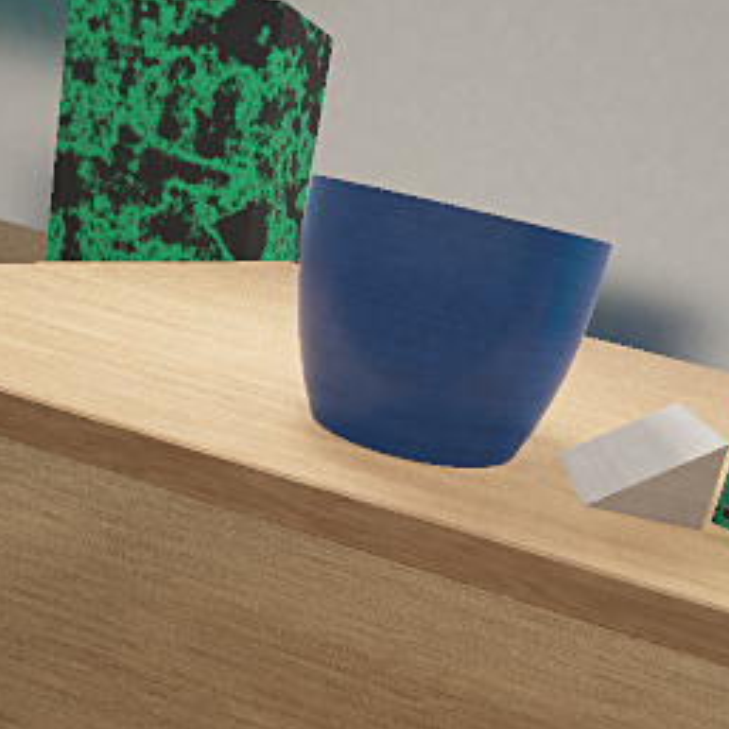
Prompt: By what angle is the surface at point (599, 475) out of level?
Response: 38 deg

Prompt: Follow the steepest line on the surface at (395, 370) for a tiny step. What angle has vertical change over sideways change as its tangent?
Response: 77 deg

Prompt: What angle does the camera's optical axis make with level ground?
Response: 12 deg

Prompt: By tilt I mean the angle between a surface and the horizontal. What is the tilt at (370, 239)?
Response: 88 deg

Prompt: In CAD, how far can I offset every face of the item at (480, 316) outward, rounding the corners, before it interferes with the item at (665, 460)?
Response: 3.3 centimetres

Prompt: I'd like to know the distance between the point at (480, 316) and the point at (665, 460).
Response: 15.0 centimetres

